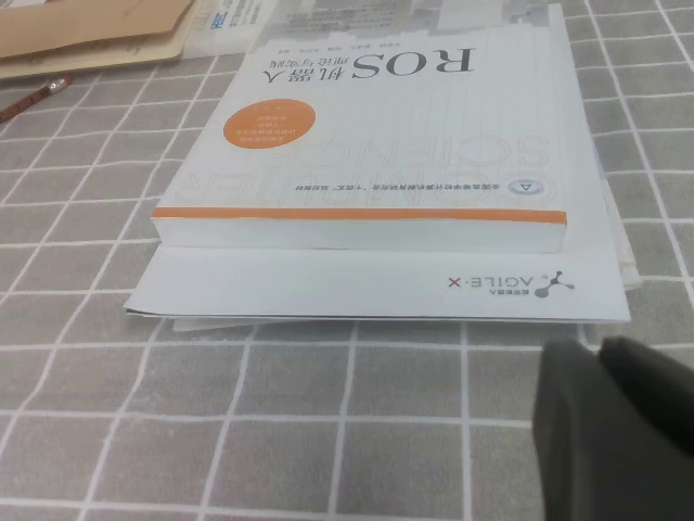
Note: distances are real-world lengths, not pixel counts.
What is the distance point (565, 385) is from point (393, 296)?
0.536 ft

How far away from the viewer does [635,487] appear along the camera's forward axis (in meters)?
0.074

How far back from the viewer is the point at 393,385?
0.829 feet

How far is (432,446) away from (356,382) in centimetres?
4.0

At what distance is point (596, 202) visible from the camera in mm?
285

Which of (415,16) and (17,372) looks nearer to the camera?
(17,372)

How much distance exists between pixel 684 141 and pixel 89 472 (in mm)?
319

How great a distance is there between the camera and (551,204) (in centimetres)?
26.5

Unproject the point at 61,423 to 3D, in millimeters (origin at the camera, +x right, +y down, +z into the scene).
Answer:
(-112, 63, 268)

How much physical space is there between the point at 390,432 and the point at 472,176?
11.7 cm

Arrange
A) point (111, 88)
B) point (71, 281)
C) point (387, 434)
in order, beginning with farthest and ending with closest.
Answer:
point (111, 88) > point (71, 281) > point (387, 434)

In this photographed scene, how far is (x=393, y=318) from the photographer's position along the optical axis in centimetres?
25.9

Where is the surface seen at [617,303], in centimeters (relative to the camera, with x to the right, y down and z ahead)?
(10.3, 1.3, 24.5)

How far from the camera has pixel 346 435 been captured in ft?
0.789

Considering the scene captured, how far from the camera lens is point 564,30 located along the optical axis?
38.8cm

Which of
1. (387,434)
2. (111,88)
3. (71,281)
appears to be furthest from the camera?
(111,88)

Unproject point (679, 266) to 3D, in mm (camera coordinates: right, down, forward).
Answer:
(143, -1, 278)

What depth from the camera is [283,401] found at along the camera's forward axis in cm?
25.6

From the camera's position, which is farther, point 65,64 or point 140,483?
point 65,64

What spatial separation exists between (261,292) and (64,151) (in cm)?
23.7

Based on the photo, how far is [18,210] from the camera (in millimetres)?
397

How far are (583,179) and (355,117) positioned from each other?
0.117 meters
